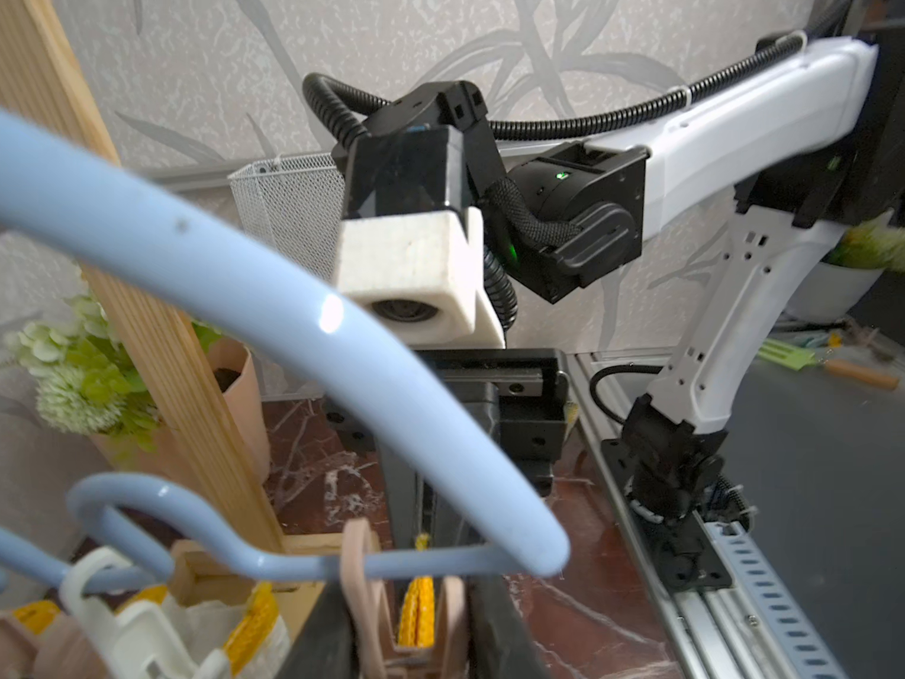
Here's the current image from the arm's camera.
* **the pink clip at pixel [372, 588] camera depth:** 7.5 cm
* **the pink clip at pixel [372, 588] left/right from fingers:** 0.8 cm left
